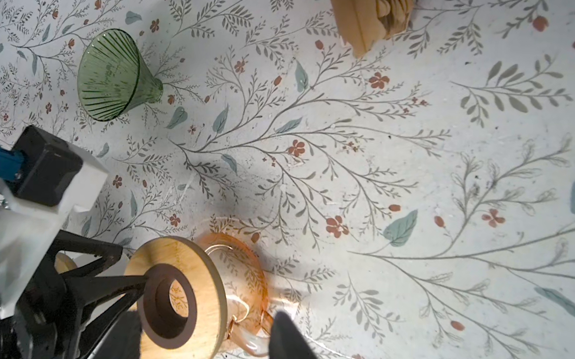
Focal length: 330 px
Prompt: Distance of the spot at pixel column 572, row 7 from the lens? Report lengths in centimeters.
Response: 27.7 centimeters

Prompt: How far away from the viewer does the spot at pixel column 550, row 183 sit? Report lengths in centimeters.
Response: 28.2 centimeters

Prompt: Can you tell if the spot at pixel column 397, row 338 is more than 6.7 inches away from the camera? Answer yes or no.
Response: Yes

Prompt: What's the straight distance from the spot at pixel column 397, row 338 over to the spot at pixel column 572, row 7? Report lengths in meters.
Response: 0.260 meters

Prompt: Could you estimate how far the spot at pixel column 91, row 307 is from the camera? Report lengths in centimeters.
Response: 19.3 centimeters

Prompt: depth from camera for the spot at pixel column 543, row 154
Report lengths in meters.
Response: 0.283 meters

